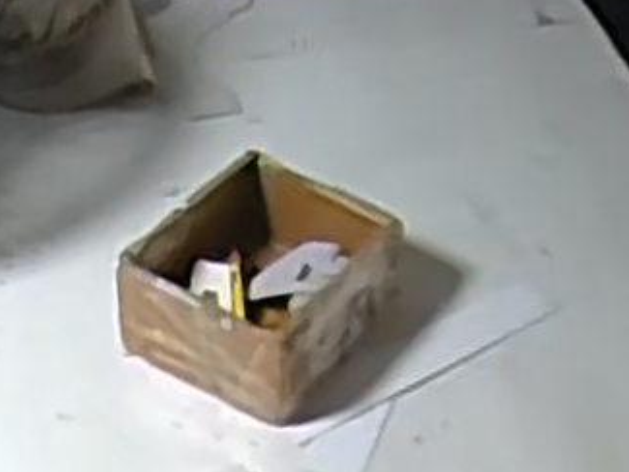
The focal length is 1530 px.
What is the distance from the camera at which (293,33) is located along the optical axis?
1.06 meters

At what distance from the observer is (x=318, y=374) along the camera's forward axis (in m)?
0.81

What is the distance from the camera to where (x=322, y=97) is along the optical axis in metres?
1.01

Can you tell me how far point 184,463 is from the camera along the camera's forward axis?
2.481ft

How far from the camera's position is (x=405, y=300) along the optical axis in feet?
2.82

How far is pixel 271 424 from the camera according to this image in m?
0.80

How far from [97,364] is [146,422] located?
5.2cm

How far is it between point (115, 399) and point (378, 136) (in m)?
0.29

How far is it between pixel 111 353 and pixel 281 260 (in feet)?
0.38

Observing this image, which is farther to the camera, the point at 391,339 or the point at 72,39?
the point at 72,39

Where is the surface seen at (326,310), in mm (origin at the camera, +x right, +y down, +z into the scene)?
(6, 38, 789)

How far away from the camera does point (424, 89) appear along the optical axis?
3.402ft

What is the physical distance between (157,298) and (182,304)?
0.01m

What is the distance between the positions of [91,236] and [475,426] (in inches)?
9.75

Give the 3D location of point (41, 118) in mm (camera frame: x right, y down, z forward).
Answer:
(-170, -73, 953)

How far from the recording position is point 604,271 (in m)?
0.91

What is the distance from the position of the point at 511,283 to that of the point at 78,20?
32.6cm

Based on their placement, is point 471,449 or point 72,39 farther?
point 72,39

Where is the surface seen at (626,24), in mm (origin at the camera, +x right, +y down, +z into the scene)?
(376, -256, 1874)

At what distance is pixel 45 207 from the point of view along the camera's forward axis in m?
0.90
